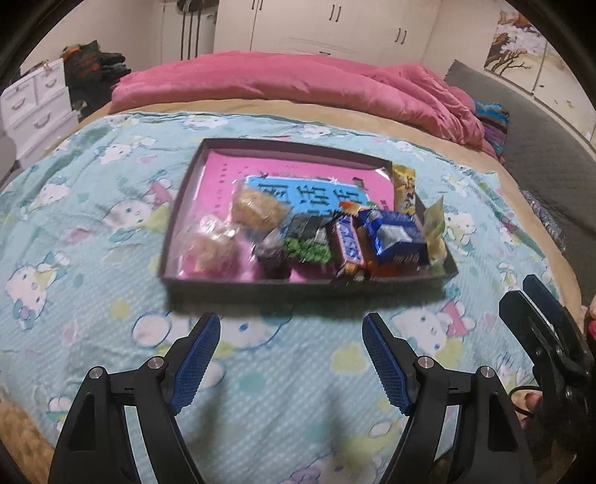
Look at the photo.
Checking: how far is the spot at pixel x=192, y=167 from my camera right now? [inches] About 9.7 inches from the camera.
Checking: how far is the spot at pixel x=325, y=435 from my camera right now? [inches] About 5.4 inches from the camera.
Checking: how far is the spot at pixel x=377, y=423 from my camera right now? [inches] About 5.7 inches from the camera.
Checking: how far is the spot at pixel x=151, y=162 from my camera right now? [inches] About 10.8 inches from the camera.
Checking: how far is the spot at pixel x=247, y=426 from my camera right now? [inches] About 5.1 inches from the camera.
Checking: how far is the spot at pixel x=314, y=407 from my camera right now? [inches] About 5.8 inches from the camera.
